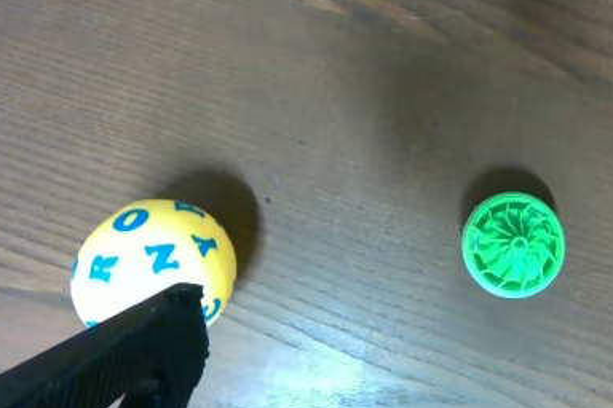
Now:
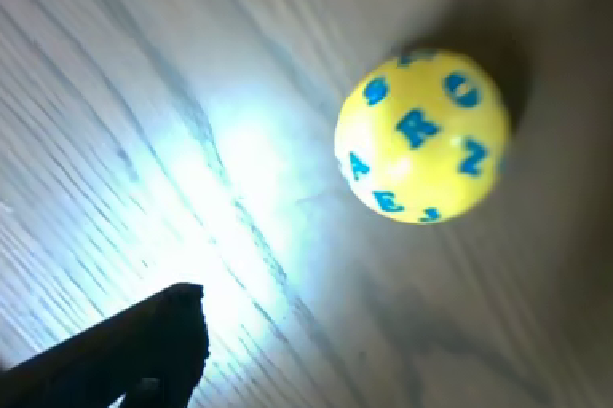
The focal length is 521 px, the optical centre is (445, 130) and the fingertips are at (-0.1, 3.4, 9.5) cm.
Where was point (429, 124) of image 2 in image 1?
[108, 259]
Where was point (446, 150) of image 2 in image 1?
[130, 266]
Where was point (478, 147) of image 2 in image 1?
[161, 247]
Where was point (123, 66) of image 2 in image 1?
out of view
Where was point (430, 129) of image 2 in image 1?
[111, 262]
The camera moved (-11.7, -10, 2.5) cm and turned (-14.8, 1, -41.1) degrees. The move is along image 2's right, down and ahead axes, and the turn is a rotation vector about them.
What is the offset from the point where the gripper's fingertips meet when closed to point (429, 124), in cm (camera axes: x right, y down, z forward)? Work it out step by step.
In image 1: (108, 259)
Lens distortion: small
Corrected for the turn = (108, 259) rotated by (14.8, -1, 41.1) degrees = (131, -131)
Disparity in x = 131 − 429 = -298 px
Pixels from centre = 131 − 445 = -314 px
Depth = (focal length × move right − pixels from centre × move ahead) / disparity = (521 × (-11.7) − (-314) × 2.5) / (-298) = (-6095.7 − (-785)) / (-298) = -5310.7 / (-298) = 17.8 cm
Right of the camera = (x − centre x) × depth / focal length = (429 − 445) × 17.8 / 521 = -0.5 cm
Down from the camera = (y − centre y) × depth / focal length = (124 − 130) × 17.8 / 521 = -0.2 cm
Offset = (right, down, depth) − fingertips = (-0.5, -0.2, 17.8) − (-0.1, 3.4, 9.5) = (-0.4, -3.6, 8.3) cm
If I closed now, would that point be between the fingertips? no
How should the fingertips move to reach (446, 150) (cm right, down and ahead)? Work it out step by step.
In image 1: (130, 266)
Lens distortion: small
Corrected for the turn = (130, 266) rotated by (14.8, -1, 41.1) degrees = (146, -109)
Disparity in x = 146 − 446 = -300 px
Pixels from centre = 146 − 445 = -299 px
Depth = (focal length × move right − pixels from centre × move ahead) / disparity = (521 × (-11.7) − (-299) × 2.5) / (-300) = (-6095.7 − (-747.5)) / (-300) = -5348.2 / (-300) = 17.8 cm
Right of the camera = (x − centre x) × depth / focal length = (446 − 445) × 17.8 / 521 = 0.0 cm
Down from the camera = (y − centre y) × depth / focal length = (150 − 130) × 17.8 / 521 = 0.7 cm
Offset = (right, down, depth) − fingertips = (0.0, 0.7, 17.8) − (-0.1, 3.4, 9.5) = (0.1, -2.7, 8.3) cm
If I closed now, would that point be between the fingertips? no
